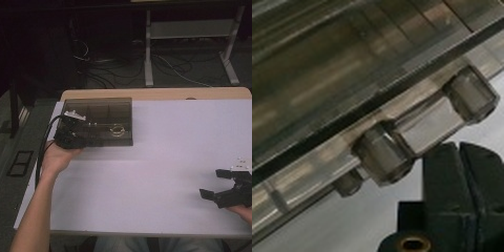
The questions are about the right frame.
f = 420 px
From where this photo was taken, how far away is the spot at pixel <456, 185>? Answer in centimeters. 8.8
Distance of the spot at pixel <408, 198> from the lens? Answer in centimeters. 18.0
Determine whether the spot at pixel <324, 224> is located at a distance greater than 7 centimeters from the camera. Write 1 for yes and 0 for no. 1
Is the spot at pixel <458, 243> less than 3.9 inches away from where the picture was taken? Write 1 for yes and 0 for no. 1
